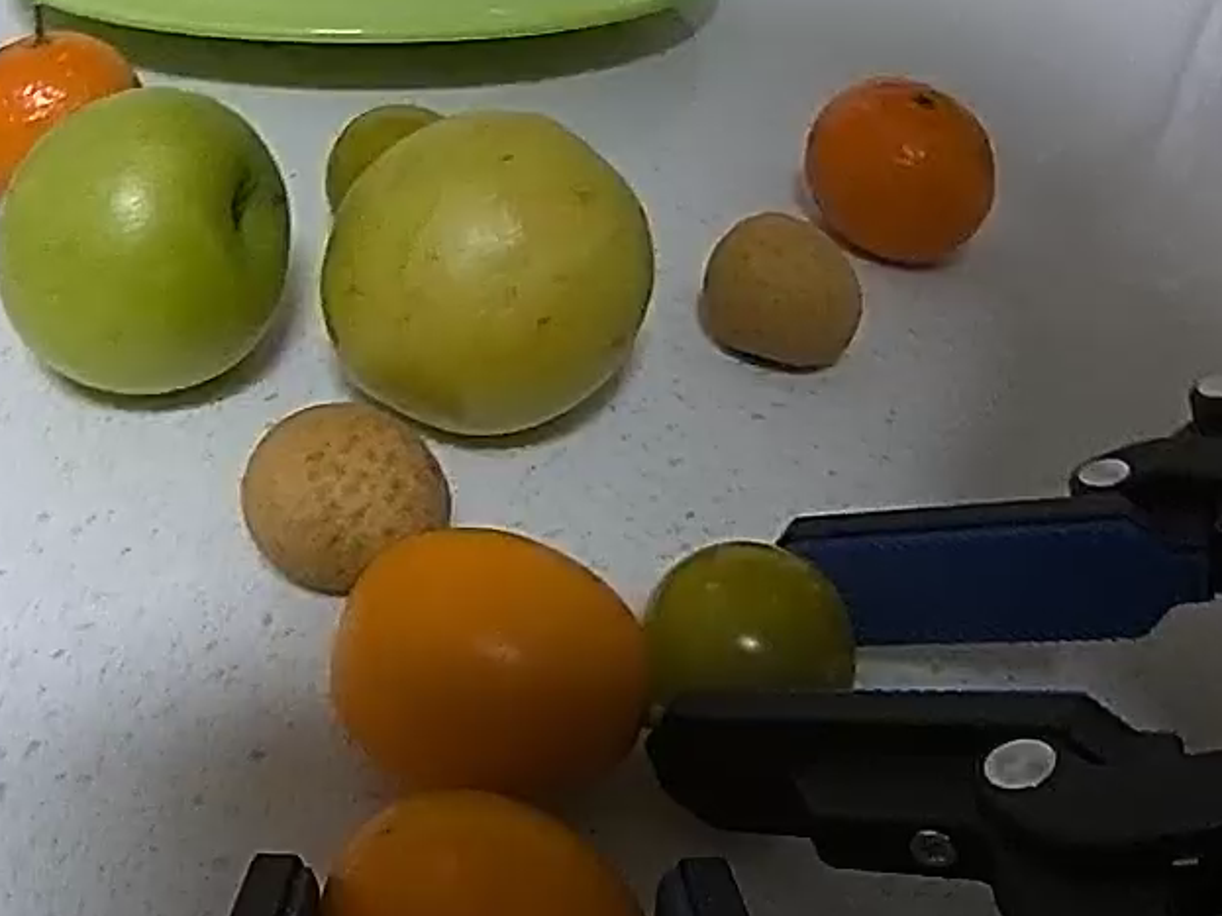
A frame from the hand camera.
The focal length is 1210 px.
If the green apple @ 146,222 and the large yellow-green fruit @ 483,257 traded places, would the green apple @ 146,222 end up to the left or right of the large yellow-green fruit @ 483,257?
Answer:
right
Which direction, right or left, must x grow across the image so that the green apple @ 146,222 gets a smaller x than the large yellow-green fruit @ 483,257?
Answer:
right
